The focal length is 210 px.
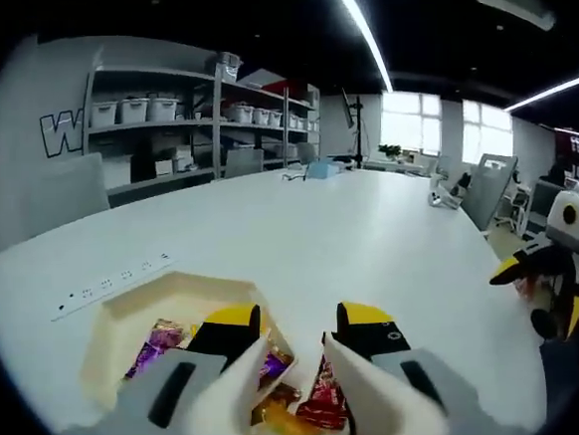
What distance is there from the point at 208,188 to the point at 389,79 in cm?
468.9

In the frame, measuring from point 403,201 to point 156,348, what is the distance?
787 millimetres

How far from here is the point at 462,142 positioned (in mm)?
3727

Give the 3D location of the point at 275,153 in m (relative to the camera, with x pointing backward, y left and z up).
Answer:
(-3.716, 0.267, 1.156)

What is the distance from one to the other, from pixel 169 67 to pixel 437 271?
312.2 cm

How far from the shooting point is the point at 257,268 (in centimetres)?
31.3

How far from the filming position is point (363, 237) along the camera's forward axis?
412 mm

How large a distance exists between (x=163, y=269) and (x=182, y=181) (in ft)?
8.518

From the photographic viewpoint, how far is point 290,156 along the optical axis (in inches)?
138.29

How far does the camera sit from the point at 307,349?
6.73 inches

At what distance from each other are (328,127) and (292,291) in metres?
5.736

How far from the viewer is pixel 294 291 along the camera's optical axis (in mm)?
260

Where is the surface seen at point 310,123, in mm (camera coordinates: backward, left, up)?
(-3981, -426, 1900)

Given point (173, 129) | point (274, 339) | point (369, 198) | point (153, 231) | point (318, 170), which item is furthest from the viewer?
point (173, 129)

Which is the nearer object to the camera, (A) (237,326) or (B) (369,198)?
(A) (237,326)

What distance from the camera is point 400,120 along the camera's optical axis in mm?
4498

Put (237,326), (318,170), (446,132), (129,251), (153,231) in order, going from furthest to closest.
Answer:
(446,132) > (318,170) > (153,231) > (129,251) > (237,326)

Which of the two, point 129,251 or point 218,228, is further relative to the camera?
point 218,228

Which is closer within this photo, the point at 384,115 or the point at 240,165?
the point at 240,165

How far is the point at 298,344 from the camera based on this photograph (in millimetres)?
177

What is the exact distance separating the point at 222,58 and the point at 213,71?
196 millimetres

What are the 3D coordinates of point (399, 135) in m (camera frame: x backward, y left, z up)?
(-4.614, -2.826, 2.095)

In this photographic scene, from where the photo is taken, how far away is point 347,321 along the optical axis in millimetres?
78
